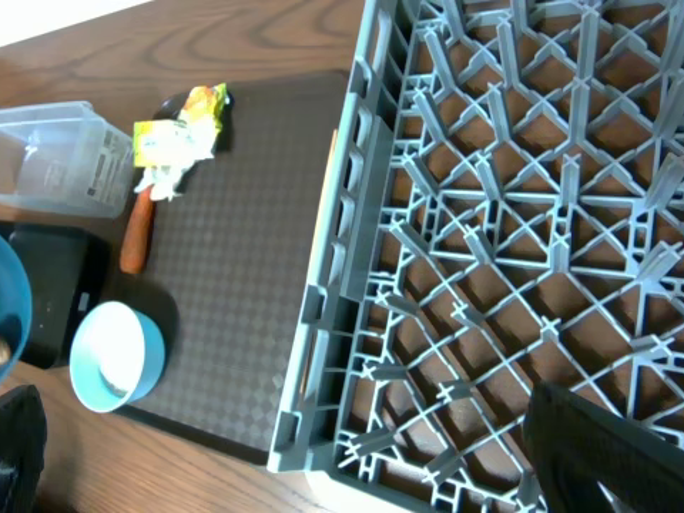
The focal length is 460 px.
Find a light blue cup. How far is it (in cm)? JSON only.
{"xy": [118, 341], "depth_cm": 55.6}
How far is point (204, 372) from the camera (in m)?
0.499
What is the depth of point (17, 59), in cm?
89.5
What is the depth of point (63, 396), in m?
0.603
